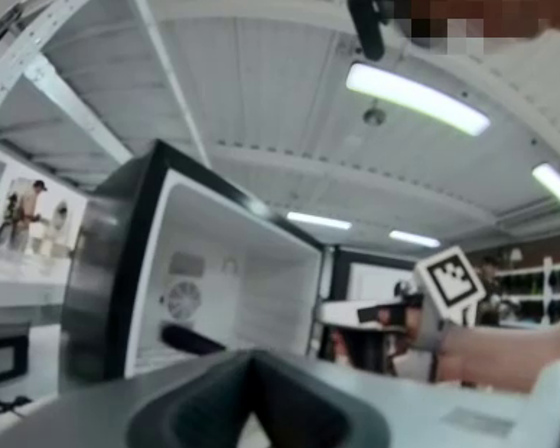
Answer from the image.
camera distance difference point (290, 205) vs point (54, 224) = 208 cm
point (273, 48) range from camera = 151 cm
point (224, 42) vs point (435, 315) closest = Point (435, 315)
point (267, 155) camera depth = 292 cm
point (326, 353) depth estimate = 40 cm
